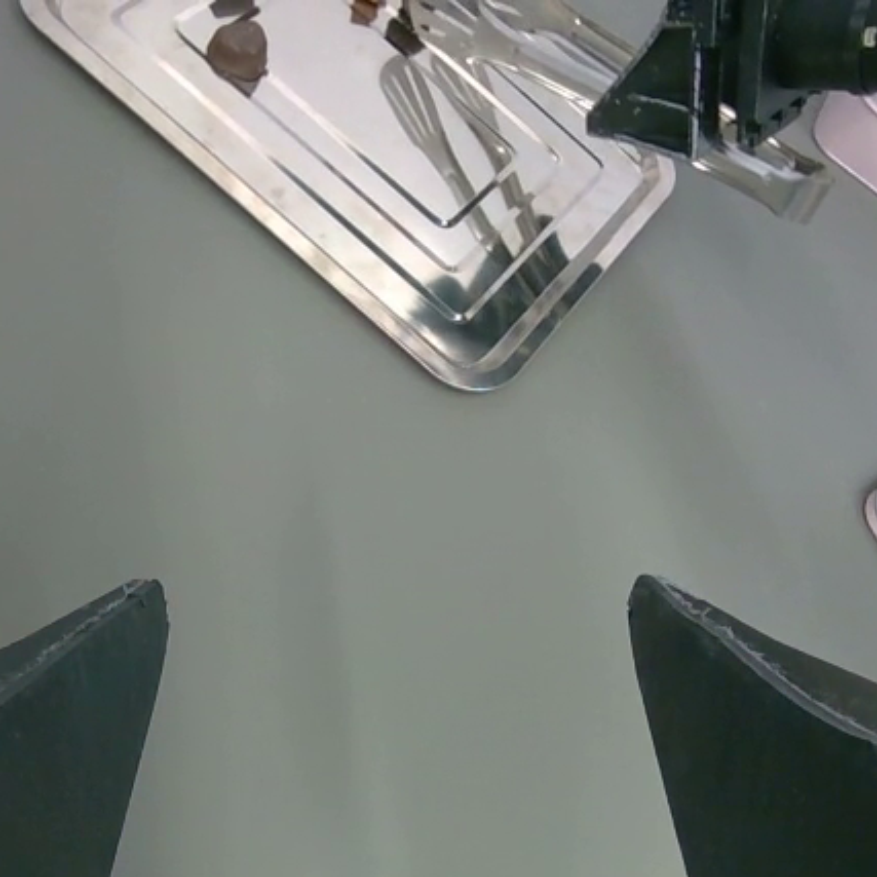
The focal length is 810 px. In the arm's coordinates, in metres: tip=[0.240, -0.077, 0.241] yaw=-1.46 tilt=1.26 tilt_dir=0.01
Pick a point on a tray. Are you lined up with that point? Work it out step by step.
Tray: pixel (446, 189)
Where the gripper would land if lowered vertically: (249, 717)
Error right in the image ≈ 0.094 m
Error up in the image ≈ 0.305 m
Image right, in the arm's axes = (cos(yaw), sin(yaw)) = (cos(-1.46), sin(-1.46)) = (0.111, -0.994)
Image up, in the arm's axes = (-sin(yaw), cos(yaw)) = (0.994, 0.111)
Move = error right · image right + error up · image up = 0.094 · (0.111, -0.994) + 0.305 · (0.994, 0.111) = (0.314, -0.060) m
Goal = tip + move = (0.240, -0.077) + (0.314, -0.060) = (0.554, -0.137) m
Length of the move = √(0.314² + (-0.060)²) = 0.320 m
Lined up (within 0.02 m)? 0.320 ≥ 0.02, so no
